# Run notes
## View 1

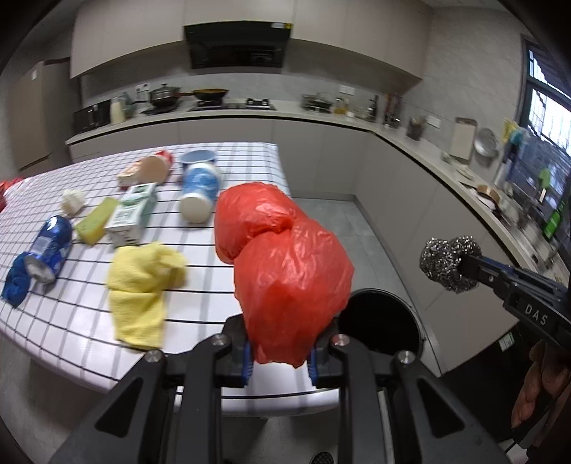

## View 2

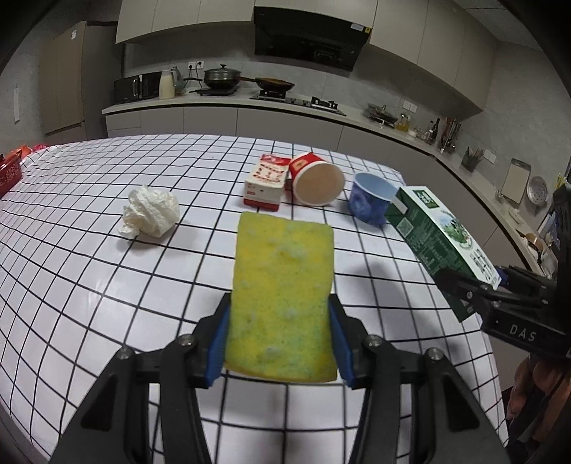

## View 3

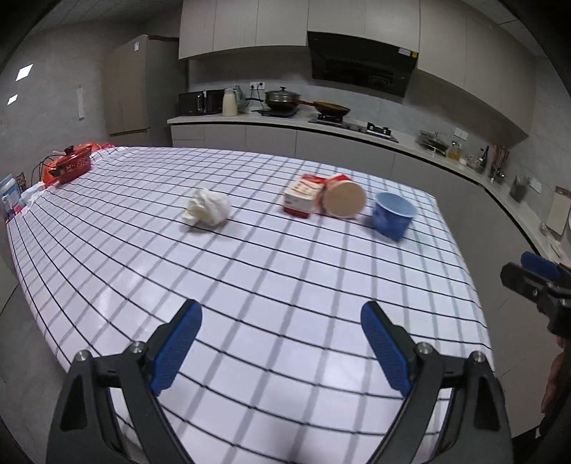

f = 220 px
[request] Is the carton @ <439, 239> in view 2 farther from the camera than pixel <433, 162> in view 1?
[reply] no
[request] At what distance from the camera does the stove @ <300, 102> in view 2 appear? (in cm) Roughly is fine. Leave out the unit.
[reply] 143
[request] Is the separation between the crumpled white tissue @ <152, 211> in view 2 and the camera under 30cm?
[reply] yes
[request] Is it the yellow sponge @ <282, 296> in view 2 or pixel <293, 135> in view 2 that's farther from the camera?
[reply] pixel <293, 135> in view 2
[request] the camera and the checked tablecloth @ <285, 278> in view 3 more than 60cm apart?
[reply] no
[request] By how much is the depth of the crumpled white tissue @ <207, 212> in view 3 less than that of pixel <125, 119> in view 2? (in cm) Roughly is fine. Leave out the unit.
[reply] 98
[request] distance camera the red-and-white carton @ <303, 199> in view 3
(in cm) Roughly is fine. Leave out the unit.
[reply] 35
